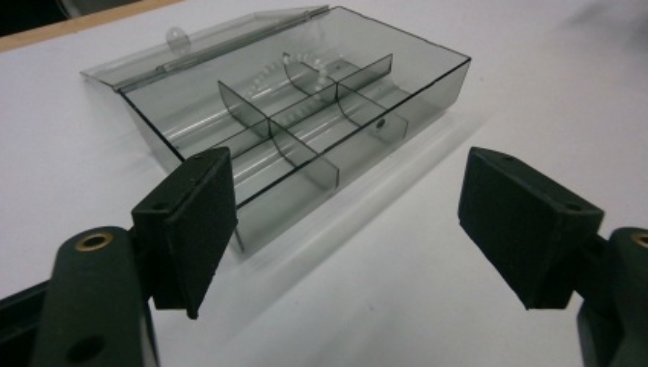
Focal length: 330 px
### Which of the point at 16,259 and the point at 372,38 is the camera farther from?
The point at 372,38

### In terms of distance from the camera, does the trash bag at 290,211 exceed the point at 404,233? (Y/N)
Trash bag not visible

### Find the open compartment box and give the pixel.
306,115

